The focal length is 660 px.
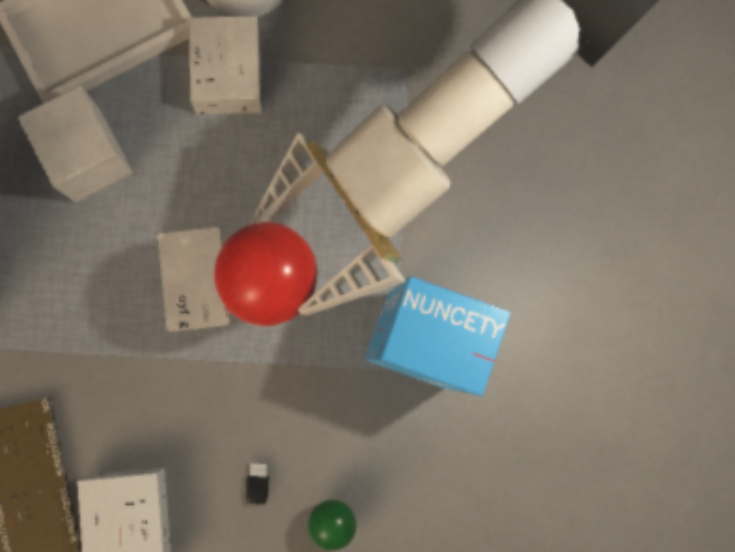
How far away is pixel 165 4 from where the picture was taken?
0.587m

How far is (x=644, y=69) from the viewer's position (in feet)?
2.058

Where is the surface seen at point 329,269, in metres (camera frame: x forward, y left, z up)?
(0.574, 0.034, 0.006)

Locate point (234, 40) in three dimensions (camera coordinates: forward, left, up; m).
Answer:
(0.557, 0.113, 0.198)

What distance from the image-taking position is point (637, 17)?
1.229ft

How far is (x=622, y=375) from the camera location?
58.9cm

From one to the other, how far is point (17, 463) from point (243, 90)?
1.194 feet

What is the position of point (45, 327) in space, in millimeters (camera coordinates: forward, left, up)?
(543, 277, -44)

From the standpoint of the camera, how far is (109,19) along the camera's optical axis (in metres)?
0.580

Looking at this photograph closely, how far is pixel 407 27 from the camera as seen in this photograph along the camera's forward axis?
0.610 meters

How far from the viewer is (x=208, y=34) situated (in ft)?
1.822

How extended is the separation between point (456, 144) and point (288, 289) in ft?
0.467

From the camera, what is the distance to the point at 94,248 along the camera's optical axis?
21.88 inches

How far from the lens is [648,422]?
0.586 meters
